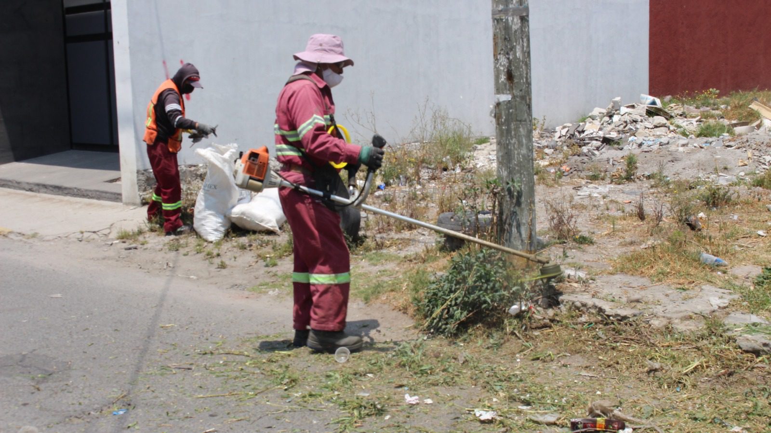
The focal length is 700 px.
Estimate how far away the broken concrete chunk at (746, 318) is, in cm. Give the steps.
Opposite edges: (723, 322), (767, 322)
True span ~ 25.9 cm
Span in pixels = 767 - 723 = 44 px
Depth = focal length * true span / span in pixels = 700 * 25.9 / 44 = 412.0 cm
